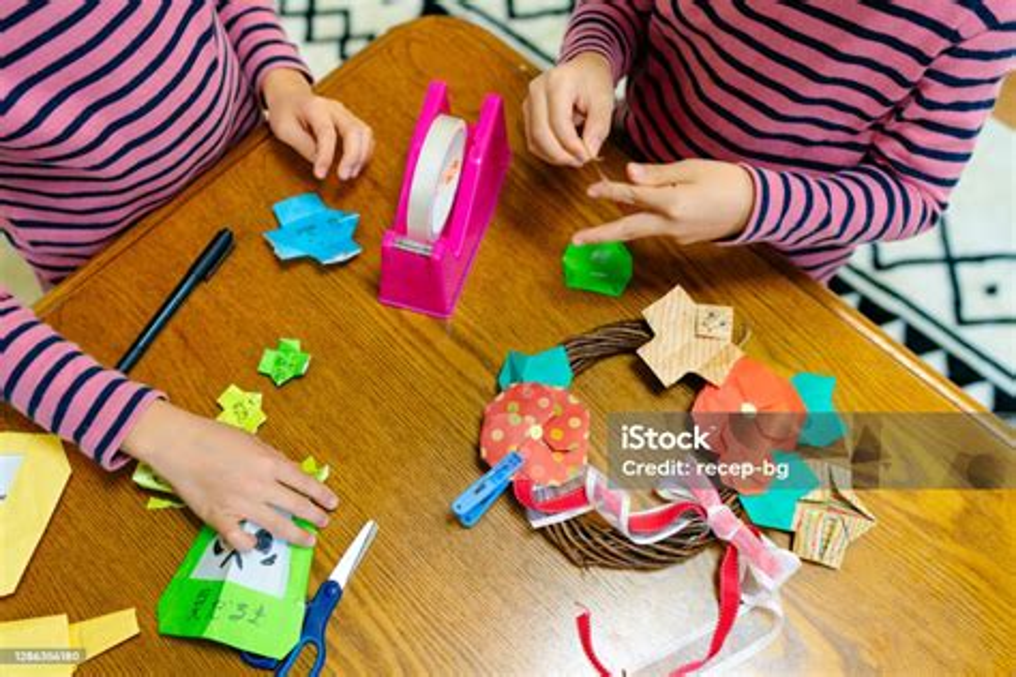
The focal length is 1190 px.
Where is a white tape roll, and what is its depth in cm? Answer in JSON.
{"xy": [436, 178], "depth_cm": 80.1}
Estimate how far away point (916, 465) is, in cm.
81.1
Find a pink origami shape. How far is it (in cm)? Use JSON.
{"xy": [536, 431], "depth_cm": 80.7}
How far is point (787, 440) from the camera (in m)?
0.813
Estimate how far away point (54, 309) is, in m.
0.858
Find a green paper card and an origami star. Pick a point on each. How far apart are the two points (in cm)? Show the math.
Green paper card: at (238, 594), depth ≈ 76.2 cm
Origami star: at (749, 418), depth ≈ 81.6 cm
Gap in the image plane ≈ 35.5 cm
Depth gap = 81.6 - 76.2 = 5.4 cm
Total distance = √(gap in the image plane² + depth gap²) = √(35.5² + 5.4²) = 35.9 cm
